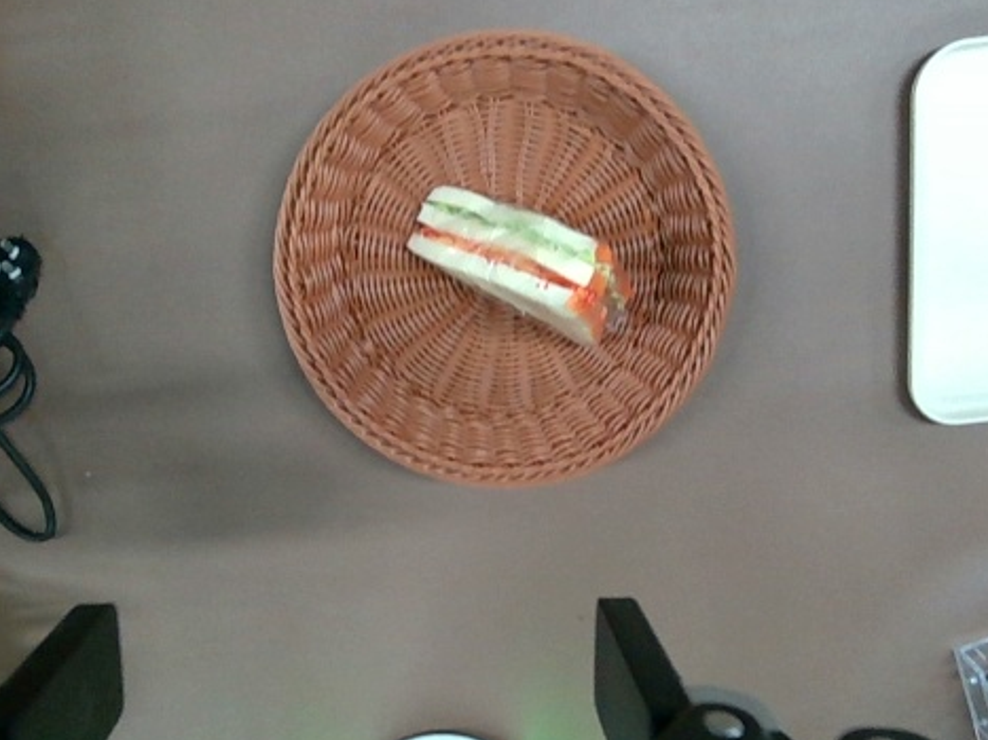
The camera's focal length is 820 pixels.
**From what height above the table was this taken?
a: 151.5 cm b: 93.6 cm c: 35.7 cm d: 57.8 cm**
d: 57.8 cm

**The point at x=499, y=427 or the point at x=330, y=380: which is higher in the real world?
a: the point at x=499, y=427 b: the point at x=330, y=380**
b: the point at x=330, y=380

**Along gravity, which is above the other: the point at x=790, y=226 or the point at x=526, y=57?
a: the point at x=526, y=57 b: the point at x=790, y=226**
a: the point at x=526, y=57

